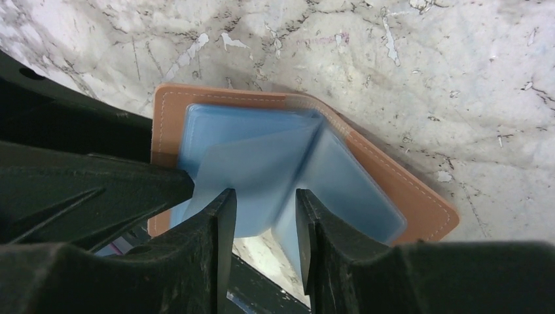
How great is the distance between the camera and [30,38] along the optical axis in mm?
304

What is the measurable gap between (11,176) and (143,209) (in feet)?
0.147

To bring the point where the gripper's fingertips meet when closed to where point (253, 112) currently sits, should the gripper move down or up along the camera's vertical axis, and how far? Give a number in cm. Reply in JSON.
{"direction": "up", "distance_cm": 3.9}

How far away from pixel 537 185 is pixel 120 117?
0.599 feet

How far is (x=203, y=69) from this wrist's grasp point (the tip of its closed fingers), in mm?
92

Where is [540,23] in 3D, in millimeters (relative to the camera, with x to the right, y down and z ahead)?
(84, -44, 91)

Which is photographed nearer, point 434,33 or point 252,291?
point 434,33

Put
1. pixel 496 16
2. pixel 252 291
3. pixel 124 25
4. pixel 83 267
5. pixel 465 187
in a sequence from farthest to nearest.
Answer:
pixel 252 291
pixel 124 25
pixel 465 187
pixel 496 16
pixel 83 267

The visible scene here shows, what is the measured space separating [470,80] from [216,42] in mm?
130

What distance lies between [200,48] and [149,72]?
62 millimetres

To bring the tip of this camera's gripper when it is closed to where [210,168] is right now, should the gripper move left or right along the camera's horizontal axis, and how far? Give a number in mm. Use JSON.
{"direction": "left", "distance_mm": 26}

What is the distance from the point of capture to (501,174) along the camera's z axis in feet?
0.372

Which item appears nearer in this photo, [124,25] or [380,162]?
[380,162]

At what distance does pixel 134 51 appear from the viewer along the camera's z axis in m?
0.213

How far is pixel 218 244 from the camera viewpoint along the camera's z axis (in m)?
0.099

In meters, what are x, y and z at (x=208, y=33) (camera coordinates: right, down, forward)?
(-0.042, -0.074, 0.167)

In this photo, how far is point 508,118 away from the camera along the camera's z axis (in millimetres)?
105

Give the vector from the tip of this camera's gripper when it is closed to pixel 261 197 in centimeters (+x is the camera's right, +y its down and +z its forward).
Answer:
(-0.3, 0.3, 1.0)

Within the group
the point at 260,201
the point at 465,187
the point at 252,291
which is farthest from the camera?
the point at 252,291

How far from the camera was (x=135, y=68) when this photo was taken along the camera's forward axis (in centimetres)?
22.0

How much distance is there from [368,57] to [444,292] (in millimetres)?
112

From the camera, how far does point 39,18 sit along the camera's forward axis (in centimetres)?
27.5

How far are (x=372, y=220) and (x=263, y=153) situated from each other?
6.0 centimetres

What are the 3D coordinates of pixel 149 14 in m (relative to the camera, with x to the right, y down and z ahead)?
(-0.087, -0.097, 0.188)

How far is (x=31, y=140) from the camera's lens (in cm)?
13.4

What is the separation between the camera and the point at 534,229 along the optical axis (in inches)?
4.52

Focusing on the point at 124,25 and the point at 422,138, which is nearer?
the point at 422,138
